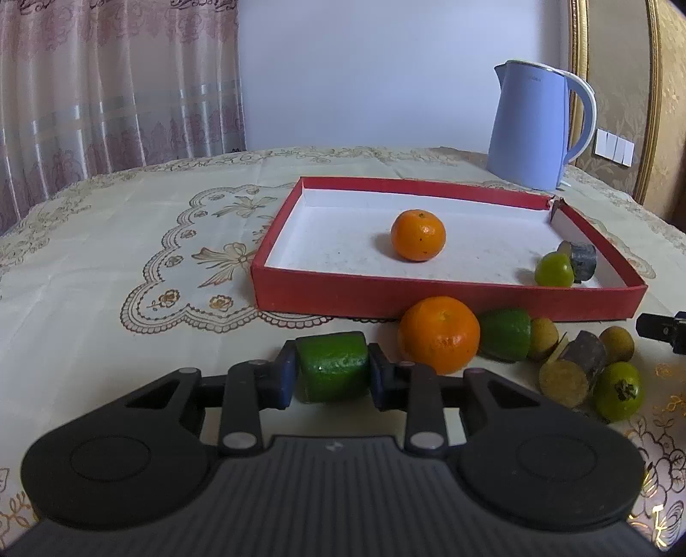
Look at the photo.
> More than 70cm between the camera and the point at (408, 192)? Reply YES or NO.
NO
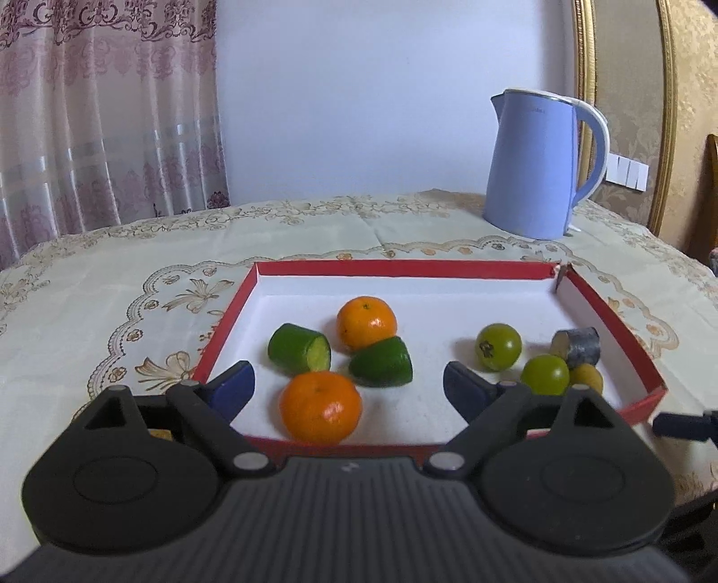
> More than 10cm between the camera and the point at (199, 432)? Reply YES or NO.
NO
